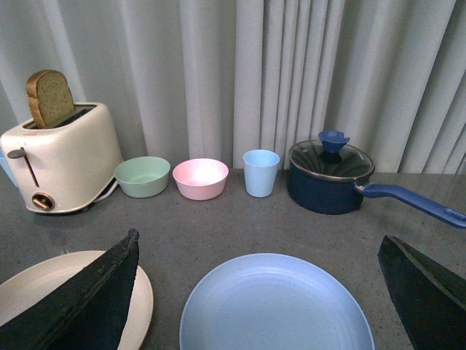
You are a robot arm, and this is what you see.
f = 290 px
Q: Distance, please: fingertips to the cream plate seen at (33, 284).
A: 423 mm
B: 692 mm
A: A
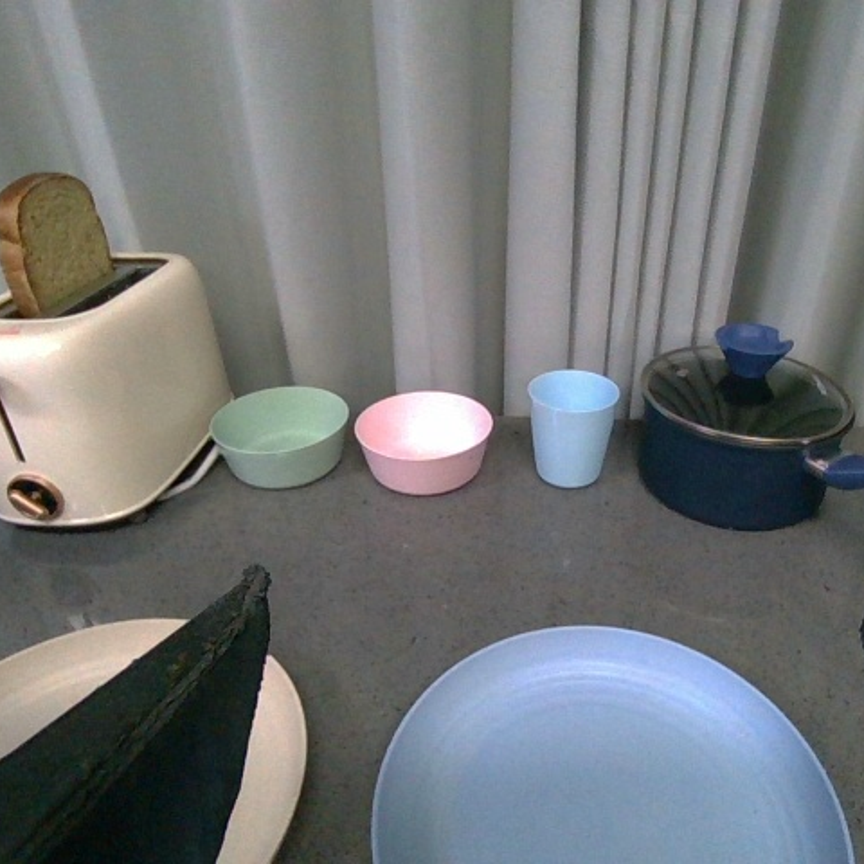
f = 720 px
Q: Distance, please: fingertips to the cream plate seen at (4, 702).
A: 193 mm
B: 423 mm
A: B
